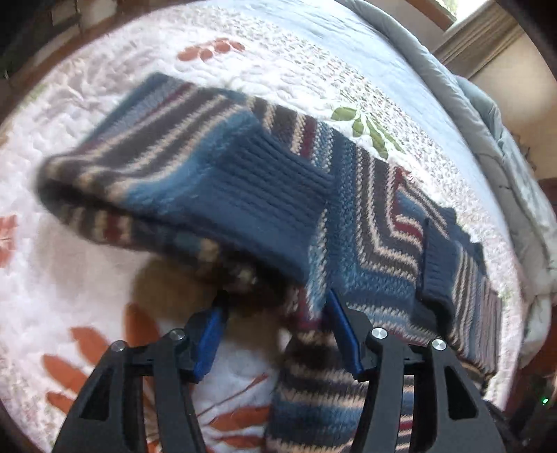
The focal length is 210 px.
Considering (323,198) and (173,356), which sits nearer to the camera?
(173,356)

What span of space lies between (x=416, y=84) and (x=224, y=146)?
0.76 m

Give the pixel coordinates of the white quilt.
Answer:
[87, 250]

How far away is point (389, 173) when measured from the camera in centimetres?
20.1

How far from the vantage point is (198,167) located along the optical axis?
113 mm

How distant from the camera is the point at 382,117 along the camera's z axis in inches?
10.80

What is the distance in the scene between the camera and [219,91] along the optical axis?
0.14m

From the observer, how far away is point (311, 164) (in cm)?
15.2

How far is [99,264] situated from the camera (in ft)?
0.31

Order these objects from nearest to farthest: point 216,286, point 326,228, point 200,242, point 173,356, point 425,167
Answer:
point 173,356, point 200,242, point 216,286, point 326,228, point 425,167

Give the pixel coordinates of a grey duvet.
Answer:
(487, 115)

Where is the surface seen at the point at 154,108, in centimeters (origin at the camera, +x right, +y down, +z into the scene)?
(-9.2, -9.5, 11.9)

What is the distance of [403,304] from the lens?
0.14 meters

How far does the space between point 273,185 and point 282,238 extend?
37 mm

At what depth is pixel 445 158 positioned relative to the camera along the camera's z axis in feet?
1.15

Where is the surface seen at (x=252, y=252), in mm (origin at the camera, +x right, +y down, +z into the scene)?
(-11, 7, 97)

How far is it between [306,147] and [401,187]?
4.81 inches

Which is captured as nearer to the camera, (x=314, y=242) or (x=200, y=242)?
(x=200, y=242)

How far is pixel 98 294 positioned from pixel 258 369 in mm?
108
